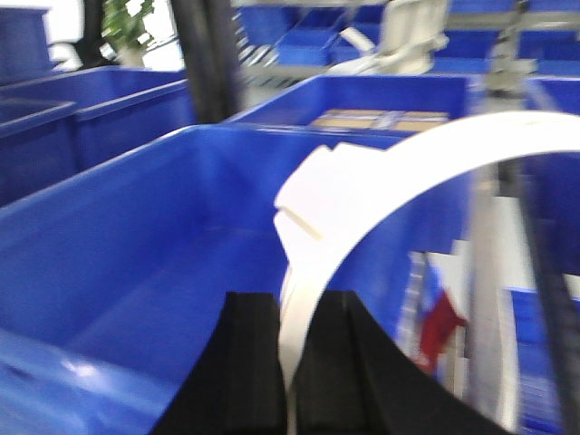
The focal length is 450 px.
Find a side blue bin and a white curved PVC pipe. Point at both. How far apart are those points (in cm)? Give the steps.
Side blue bin: at (456, 95), depth ~ 92.3 cm
White curved PVC pipe: at (345, 189), depth ~ 10.7 cm
Offset in the image plane ~ 39.9 cm
Depth offset = 92.3 - 10.7 = 81.6 cm
Total distance = sqrt(offset in the image plane**2 + depth offset**2) = sqrt(39.9**2 + 81.6**2) = 90.8 cm
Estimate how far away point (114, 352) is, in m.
0.45
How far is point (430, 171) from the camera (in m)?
0.10
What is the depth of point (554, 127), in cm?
9.7
